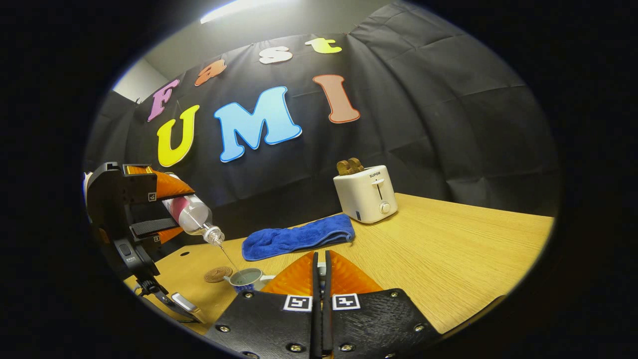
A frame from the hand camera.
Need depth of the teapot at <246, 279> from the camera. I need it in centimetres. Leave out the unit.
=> 18.8
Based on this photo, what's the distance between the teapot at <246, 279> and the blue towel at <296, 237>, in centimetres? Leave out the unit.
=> 24.9
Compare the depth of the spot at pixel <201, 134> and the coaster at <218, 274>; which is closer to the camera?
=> coaster at <218, 274>
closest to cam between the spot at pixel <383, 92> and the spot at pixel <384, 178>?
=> spot at pixel <384, 178>
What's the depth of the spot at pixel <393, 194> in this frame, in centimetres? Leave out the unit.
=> 43.6
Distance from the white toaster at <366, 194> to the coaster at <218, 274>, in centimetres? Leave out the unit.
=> 47.1
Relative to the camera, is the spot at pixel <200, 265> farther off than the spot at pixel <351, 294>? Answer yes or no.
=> Yes
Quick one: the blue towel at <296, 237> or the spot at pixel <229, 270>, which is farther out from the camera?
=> blue towel at <296, 237>
